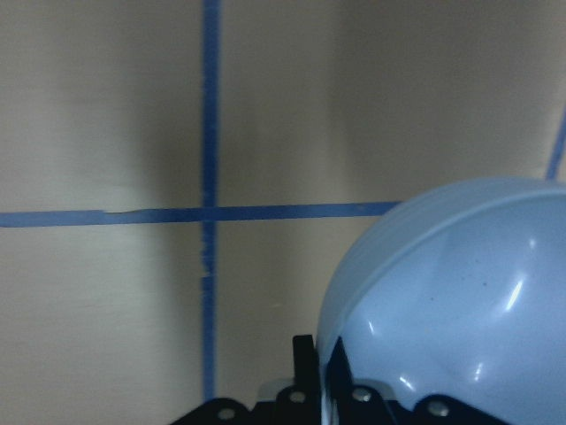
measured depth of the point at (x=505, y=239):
161mm
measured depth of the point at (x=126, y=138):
231mm
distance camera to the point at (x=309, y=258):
283mm
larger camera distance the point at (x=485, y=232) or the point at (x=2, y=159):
the point at (x=2, y=159)
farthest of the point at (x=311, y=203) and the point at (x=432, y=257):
the point at (x=311, y=203)
